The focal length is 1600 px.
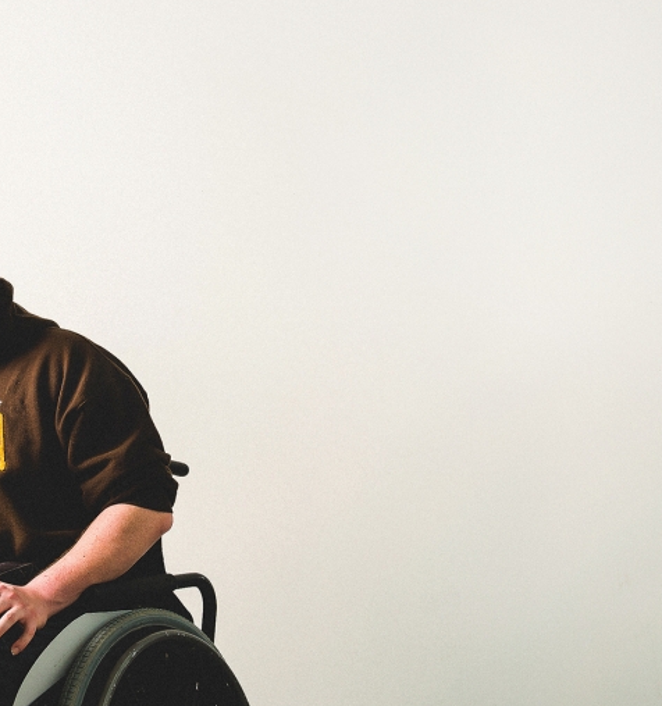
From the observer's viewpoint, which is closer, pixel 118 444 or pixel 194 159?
pixel 118 444

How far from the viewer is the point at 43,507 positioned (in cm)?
238

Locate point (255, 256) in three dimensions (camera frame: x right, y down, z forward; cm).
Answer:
(-16, -20, 332)

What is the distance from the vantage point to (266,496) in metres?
3.32

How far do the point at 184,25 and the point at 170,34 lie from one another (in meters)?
0.03

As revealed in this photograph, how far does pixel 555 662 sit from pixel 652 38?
4.59 ft

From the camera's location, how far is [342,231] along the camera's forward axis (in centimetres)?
336

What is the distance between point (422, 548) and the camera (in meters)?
3.41

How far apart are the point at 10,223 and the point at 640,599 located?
5.25 feet

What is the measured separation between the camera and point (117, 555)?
2313 millimetres

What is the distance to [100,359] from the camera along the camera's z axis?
240 centimetres

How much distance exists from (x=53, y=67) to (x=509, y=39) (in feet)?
3.26

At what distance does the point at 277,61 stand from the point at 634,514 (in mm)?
1268

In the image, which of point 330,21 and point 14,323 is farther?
point 330,21

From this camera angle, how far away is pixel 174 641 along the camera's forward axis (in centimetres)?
233

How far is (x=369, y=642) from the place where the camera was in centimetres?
338

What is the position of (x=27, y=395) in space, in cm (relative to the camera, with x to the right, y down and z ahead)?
(-45, 6, 238)

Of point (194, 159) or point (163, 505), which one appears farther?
point (194, 159)

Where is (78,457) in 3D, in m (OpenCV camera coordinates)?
(-0.37, 0.15, 2.37)

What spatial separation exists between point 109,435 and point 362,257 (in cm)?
113

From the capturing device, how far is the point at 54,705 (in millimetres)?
2178
